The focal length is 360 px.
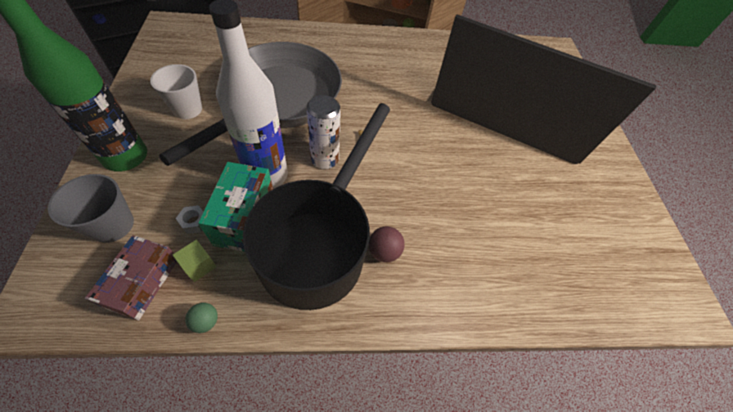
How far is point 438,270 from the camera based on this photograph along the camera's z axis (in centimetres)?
57.0

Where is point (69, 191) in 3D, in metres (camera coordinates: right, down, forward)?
(-0.433, -0.021, 0.518)

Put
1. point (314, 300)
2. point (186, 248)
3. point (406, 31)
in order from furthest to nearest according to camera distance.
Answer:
point (406, 31)
point (186, 248)
point (314, 300)

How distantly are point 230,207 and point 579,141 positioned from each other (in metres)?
0.63

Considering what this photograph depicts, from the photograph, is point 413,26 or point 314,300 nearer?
point 314,300

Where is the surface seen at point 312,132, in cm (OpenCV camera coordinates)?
(-8.7, -12.1, 58.1)

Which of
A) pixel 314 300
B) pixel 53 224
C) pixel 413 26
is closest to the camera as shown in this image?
pixel 314 300

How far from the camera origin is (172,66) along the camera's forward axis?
2.181ft

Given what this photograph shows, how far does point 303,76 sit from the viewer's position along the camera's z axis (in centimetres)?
78.6

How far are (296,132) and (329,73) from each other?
0.17m

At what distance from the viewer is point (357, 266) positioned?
1.533 ft

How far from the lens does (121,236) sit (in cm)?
55.2

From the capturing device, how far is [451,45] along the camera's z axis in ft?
2.09

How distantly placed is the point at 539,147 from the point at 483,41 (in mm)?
254

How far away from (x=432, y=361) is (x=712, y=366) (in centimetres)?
115.2

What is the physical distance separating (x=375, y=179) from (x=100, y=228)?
1.413 ft

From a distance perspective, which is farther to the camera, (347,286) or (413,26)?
(413,26)

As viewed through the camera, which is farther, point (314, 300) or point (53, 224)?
point (53, 224)

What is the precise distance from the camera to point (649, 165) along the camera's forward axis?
6.615 feet

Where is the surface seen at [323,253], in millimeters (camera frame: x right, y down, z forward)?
(-68, 76, 565)

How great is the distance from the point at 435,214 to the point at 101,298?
19.88 inches

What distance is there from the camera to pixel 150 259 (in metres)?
0.49

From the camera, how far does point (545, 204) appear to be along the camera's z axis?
0.66m
